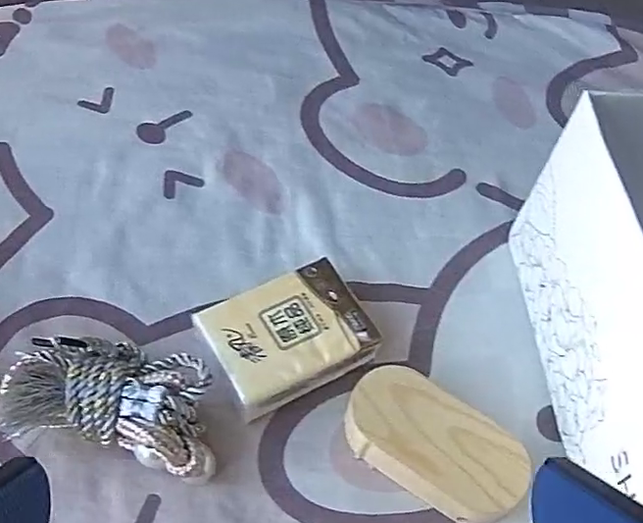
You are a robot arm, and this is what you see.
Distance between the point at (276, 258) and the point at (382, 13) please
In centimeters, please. 22.5 centimeters
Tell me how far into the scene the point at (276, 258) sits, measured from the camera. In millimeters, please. 386 millimeters
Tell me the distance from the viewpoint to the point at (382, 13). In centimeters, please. 50.7 centimeters
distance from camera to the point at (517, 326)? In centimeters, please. 38.0 centimeters
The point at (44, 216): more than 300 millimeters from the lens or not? yes
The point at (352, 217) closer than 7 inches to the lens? no
